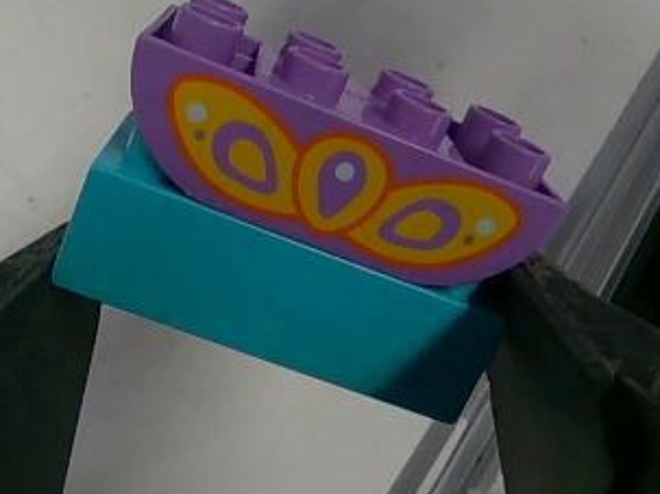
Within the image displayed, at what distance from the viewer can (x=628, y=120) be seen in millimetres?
496

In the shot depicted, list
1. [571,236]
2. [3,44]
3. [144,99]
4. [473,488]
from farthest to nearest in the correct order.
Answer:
1. [571,236]
2. [473,488]
3. [3,44]
4. [144,99]

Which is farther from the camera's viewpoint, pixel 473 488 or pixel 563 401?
pixel 473 488

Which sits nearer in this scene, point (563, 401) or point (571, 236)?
point (563, 401)

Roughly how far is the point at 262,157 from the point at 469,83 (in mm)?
308

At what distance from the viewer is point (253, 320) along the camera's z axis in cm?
12.6

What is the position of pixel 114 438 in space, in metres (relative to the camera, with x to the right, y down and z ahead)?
(-0.069, 0.061, 0.281)

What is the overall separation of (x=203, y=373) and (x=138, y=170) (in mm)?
194

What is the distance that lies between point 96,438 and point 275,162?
18.9cm

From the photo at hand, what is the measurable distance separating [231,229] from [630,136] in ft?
1.399

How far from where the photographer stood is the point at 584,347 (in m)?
0.092

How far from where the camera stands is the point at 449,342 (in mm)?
129

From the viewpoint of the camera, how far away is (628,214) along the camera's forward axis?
0.481m

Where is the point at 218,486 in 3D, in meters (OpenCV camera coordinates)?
(-0.038, 0.082, 0.305)

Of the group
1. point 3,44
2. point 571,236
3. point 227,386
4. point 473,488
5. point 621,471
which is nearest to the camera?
point 621,471

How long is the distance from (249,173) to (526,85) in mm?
345

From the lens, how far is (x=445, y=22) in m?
0.398

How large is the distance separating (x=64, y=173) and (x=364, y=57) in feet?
0.479

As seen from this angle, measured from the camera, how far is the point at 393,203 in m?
0.118

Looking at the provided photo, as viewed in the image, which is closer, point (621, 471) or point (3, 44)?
point (621, 471)

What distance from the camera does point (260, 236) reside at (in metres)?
0.120

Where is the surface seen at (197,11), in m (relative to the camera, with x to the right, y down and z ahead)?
(-0.018, -0.032, 0.112)

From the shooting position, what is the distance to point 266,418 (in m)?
0.320
